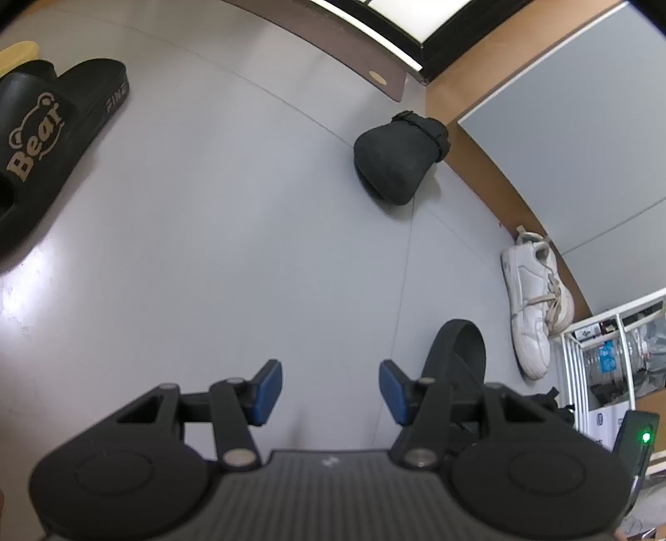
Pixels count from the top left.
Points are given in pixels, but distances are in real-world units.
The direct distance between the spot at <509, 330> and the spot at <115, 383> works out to 617 mm.
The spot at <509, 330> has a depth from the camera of 529 mm.
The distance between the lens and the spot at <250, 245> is 283 mm.
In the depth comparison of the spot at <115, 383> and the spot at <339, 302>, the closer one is the spot at <115, 383>.
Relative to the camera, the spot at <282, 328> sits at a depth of 273 mm.
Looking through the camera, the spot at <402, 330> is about 357 mm away.
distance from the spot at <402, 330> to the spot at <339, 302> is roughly 91 mm
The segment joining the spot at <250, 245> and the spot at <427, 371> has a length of 233 mm.
